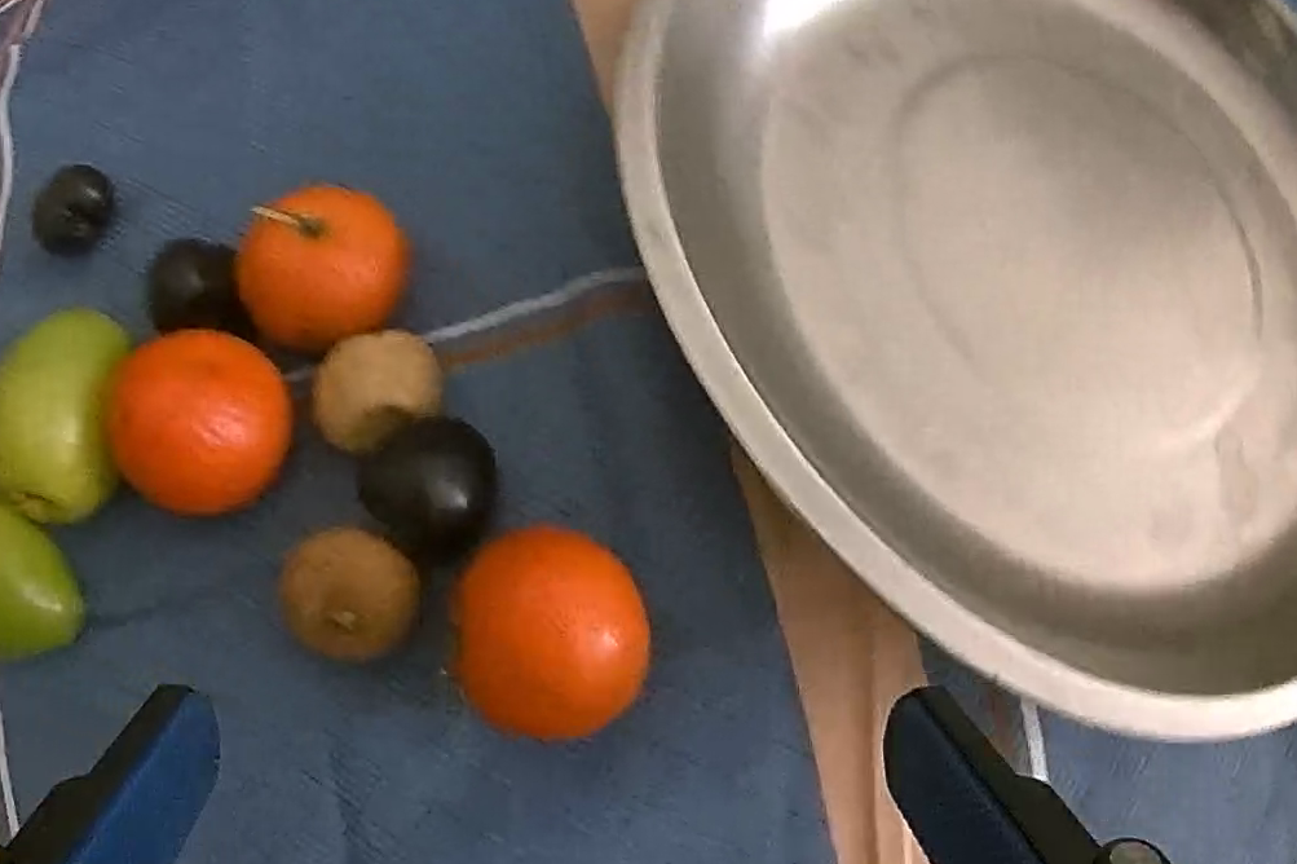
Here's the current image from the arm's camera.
Width-wise, the brown fruit at (344, 590) comes in at 2.6cm.
